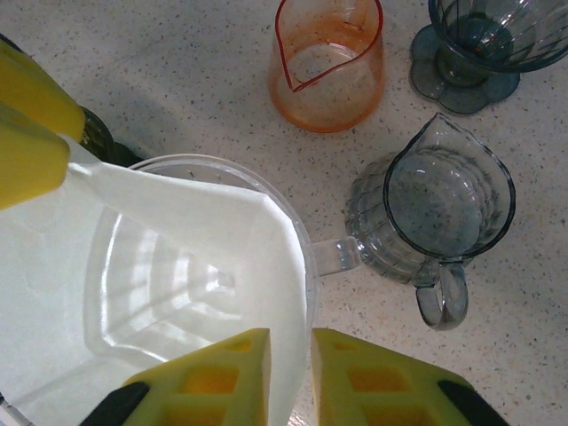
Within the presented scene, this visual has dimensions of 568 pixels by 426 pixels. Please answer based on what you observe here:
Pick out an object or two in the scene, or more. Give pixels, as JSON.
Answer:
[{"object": "grey glass pitcher", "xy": [445, 204]}]

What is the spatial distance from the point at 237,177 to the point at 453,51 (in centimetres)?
19.0

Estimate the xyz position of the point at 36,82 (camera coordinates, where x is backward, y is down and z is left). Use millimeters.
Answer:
(-123, -48, 89)

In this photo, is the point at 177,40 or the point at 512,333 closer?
the point at 512,333

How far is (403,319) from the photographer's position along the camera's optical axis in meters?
0.285

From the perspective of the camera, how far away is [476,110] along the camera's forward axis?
0.974ft

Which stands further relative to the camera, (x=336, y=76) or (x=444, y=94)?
(x=336, y=76)

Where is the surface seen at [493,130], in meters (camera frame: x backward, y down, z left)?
(-0.303, -0.076, -0.183)

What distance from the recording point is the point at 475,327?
0.916 feet

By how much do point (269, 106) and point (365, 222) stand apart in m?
0.145

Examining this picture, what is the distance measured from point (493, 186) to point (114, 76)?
1.152 ft

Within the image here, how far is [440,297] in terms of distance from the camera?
287mm

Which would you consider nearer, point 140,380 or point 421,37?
point 140,380

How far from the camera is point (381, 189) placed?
22.9cm

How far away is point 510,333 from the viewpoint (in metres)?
0.276

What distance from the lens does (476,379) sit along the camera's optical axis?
0.896 feet

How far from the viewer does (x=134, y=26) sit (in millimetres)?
352

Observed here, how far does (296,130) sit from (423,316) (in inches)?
7.43
